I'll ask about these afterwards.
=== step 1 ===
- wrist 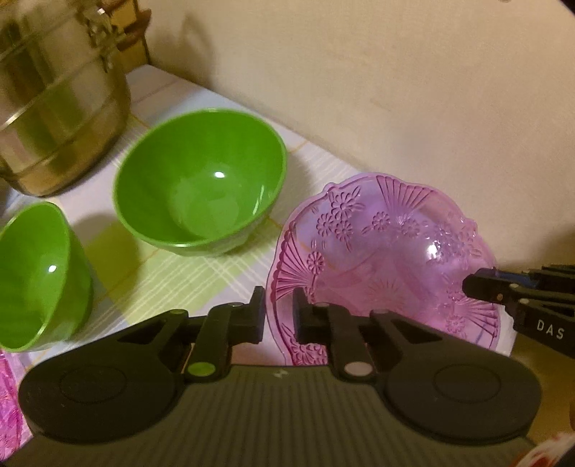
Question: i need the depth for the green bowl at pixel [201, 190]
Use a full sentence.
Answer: Along the camera's viewing axis, the green bowl at pixel [201, 190] is 270 millimetres out.

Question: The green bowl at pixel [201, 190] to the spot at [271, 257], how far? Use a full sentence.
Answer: The estimated distance from the spot at [271, 257] to the green bowl at pixel [201, 190] is 102 millimetres.

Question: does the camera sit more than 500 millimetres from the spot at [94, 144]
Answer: no

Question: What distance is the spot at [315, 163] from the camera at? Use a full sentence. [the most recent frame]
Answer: The camera is separated from the spot at [315, 163] by 306 millimetres.

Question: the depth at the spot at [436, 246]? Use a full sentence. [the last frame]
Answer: The z-distance from the camera to the spot at [436, 246] is 199 millimetres.

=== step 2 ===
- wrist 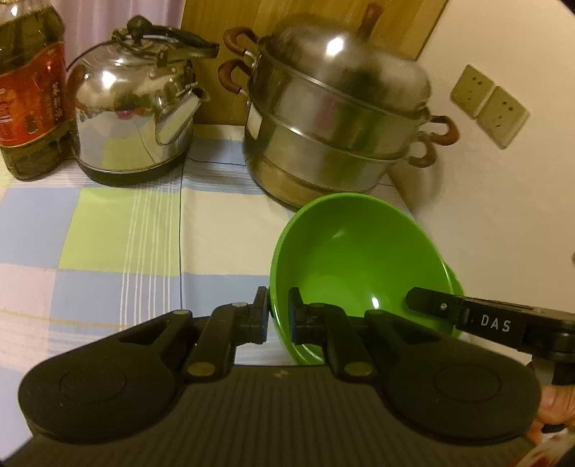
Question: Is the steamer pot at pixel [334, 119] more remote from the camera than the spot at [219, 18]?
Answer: no

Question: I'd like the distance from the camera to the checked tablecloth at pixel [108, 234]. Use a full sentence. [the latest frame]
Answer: Seen from the camera, the checked tablecloth at pixel [108, 234] lies at a depth of 321 millimetres.

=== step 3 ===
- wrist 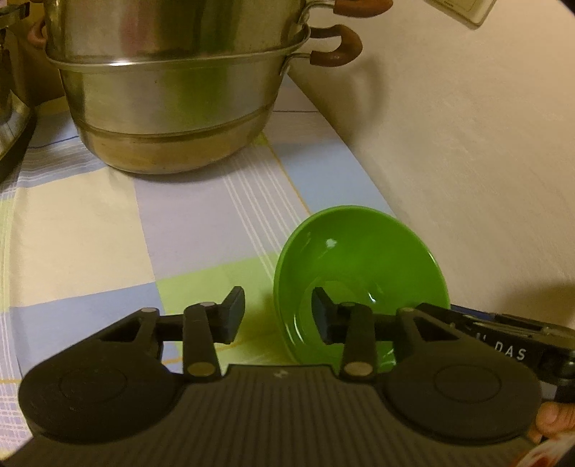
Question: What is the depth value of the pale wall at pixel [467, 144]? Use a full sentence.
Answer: The distance between the camera and the pale wall at pixel [467, 144] comes out to 227 millimetres.

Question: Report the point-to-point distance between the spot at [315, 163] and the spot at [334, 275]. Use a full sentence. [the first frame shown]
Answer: Measured point to point, the spot at [315, 163] and the spot at [334, 275] are 151 millimetres apart.

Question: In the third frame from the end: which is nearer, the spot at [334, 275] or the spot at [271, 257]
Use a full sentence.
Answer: Between the spot at [334, 275] and the spot at [271, 257], the lens is nearest to the spot at [334, 275].

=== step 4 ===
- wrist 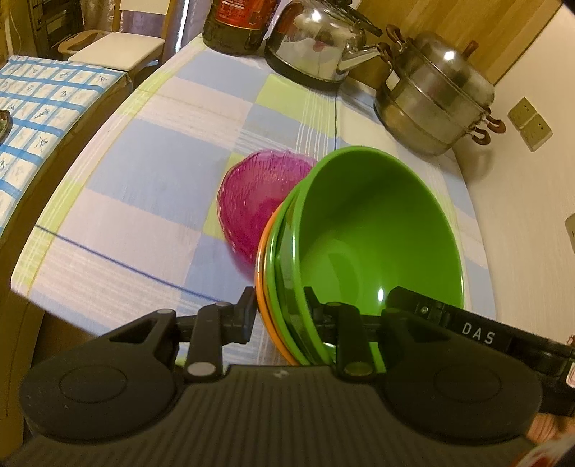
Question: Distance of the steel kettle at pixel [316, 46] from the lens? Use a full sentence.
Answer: The camera is separated from the steel kettle at pixel [316, 46] by 505 millimetres.

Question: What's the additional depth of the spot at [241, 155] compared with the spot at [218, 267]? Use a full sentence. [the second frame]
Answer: From the camera, the spot at [241, 155] is more distant than the spot at [218, 267] by 154 millimetres.

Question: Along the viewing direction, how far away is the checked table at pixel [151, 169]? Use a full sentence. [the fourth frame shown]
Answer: The checked table at pixel [151, 169] has a depth from the camera of 334 millimetres.

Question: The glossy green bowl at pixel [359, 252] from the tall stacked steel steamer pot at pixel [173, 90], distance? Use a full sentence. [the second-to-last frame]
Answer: The glossy green bowl at pixel [359, 252] and the tall stacked steel steamer pot at pixel [173, 90] sit about 206 millimetres from each other.

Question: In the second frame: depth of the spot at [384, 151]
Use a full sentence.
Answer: The spot at [384, 151] sits 352 millimetres from the camera.

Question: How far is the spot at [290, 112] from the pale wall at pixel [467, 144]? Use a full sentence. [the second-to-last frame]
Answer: Taking depth into account, the spot at [290, 112] and the pale wall at pixel [467, 144] are 266 millimetres apart.

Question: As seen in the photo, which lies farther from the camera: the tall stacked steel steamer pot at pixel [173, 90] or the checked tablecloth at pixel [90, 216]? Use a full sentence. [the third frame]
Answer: As for the tall stacked steel steamer pot at pixel [173, 90] and the checked tablecloth at pixel [90, 216], the farther away is the checked tablecloth.

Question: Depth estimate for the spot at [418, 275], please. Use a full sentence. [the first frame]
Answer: The depth at the spot at [418, 275] is 206 millimetres.

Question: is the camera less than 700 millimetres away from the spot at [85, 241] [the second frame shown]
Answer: yes

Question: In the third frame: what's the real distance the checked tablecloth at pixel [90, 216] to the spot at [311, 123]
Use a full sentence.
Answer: The vector from the checked tablecloth at pixel [90, 216] to the spot at [311, 123] has a length of 331 millimetres.

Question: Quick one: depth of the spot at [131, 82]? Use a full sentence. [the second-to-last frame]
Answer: From the lens, the spot at [131, 82] is about 159 millimetres away.

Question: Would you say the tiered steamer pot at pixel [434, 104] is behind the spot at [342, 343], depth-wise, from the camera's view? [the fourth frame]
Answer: yes

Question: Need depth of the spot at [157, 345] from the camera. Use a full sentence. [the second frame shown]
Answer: In camera coordinates, the spot at [157, 345] has a depth of 66 millimetres.

